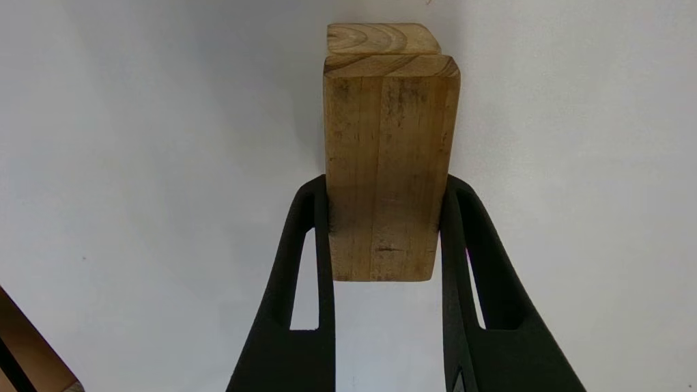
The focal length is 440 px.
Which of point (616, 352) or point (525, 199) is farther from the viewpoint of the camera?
point (616, 352)

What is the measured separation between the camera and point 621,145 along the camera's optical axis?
15.7 centimetres

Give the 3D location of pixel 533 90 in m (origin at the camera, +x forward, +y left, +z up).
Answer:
(0.144, -0.060, 0.034)

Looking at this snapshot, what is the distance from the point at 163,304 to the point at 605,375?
0.738 ft

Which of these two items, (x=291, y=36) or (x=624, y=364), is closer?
(x=291, y=36)

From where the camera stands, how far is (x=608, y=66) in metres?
0.141

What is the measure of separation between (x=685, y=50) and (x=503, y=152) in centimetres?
6.1

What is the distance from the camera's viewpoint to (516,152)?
156 millimetres

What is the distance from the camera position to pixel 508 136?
152 mm

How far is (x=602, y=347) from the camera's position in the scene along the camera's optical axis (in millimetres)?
217

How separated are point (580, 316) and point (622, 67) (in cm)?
11.7

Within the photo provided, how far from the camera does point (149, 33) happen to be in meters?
0.130

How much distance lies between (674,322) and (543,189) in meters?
0.115

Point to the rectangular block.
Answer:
(388, 151)

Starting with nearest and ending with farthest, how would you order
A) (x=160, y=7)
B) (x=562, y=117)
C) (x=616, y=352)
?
(x=160, y=7)
(x=562, y=117)
(x=616, y=352)

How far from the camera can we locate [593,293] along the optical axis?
19.7 cm

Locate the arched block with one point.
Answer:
[383, 37]

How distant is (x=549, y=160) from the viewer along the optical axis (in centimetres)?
15.8

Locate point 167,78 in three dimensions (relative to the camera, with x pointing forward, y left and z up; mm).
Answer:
(138, 57, 37)
